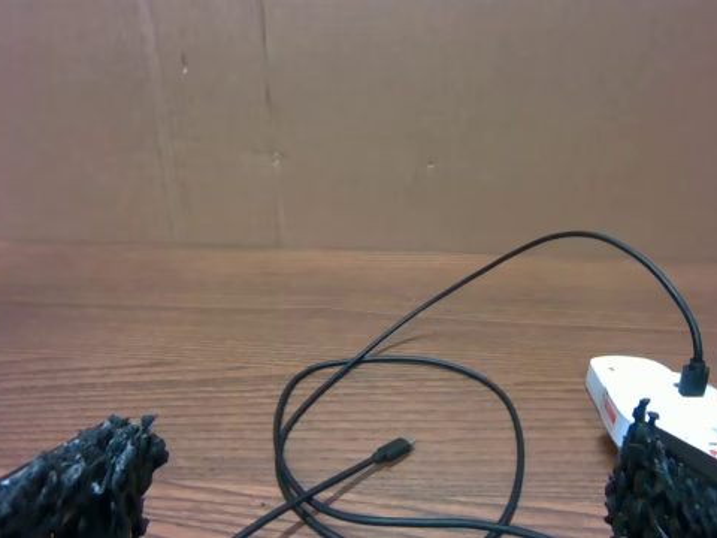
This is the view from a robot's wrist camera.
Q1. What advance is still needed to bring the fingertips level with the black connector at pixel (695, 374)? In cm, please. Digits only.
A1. 16.5

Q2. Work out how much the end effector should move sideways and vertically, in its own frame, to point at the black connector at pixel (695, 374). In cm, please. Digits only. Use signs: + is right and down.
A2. +18.4, +10.7

